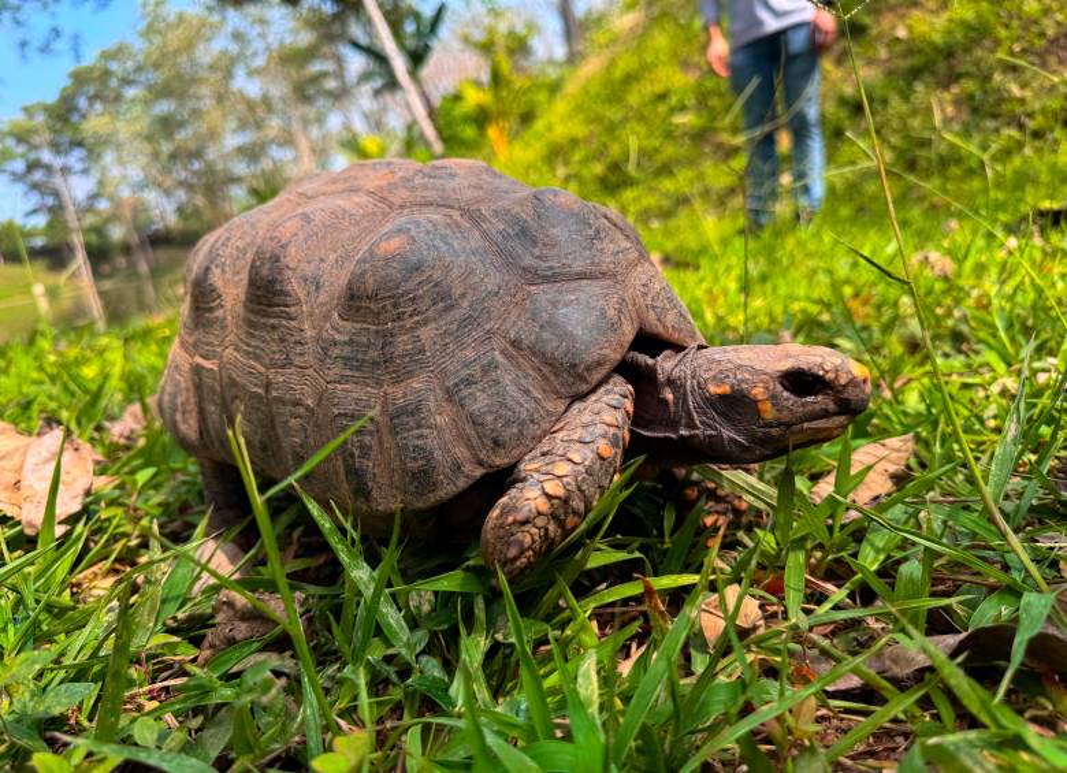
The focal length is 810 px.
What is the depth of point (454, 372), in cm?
138.5
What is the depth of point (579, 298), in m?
1.43
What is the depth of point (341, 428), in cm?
143.7
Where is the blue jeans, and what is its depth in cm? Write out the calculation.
Location: (763, 118)
Endpoints: (770, 218), (777, 33)
Span in pixels = sqrt((777 - 770)^2 + (218 - 33)^2) = 185 px
Actual span ≈ 88.0 cm
Depth = focal length * actual span / span in pixels = 810 * 88.0 / 185 = 385.3 cm
